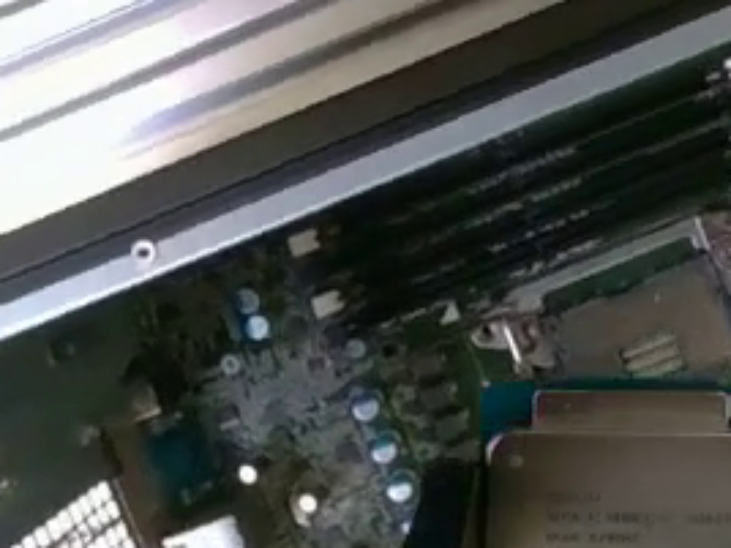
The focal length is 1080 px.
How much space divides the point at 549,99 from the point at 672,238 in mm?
157

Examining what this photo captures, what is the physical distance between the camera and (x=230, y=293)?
369 millimetres

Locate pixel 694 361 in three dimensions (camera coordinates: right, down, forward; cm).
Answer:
(10.7, 2.9, 34.2)

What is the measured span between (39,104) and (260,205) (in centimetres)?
21.4

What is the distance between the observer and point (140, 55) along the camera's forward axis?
38.7cm

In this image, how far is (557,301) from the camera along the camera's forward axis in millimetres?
348

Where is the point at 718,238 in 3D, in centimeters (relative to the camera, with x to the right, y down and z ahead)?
(11.3, -1.1, 33.3)

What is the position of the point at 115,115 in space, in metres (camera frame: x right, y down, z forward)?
(-0.086, -0.056, 0.392)

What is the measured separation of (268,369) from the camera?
370mm

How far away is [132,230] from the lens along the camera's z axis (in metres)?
0.21

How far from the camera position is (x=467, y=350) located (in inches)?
14.02

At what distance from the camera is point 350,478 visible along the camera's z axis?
0.37 meters

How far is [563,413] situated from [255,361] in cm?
21.8

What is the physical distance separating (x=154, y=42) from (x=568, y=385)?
0.26 meters

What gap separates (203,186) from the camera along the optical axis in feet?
0.69

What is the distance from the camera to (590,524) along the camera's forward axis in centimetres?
15.8

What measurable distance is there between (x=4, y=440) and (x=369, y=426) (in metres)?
0.13

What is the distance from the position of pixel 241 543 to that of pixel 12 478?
0.10m
